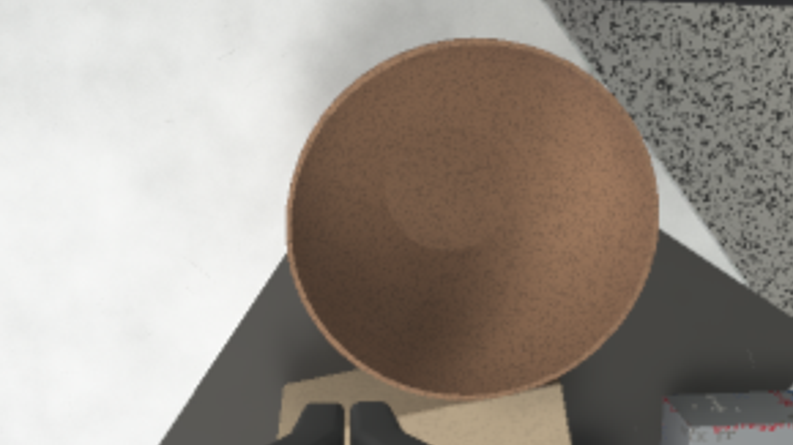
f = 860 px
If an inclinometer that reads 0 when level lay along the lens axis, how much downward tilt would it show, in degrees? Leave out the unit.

74

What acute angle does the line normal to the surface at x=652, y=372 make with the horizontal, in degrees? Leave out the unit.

90

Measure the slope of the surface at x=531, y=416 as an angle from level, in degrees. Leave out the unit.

0

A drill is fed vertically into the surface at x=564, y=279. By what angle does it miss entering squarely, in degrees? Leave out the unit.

55

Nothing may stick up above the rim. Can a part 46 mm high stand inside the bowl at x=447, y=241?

yes

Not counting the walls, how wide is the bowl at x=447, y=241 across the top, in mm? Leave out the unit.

157

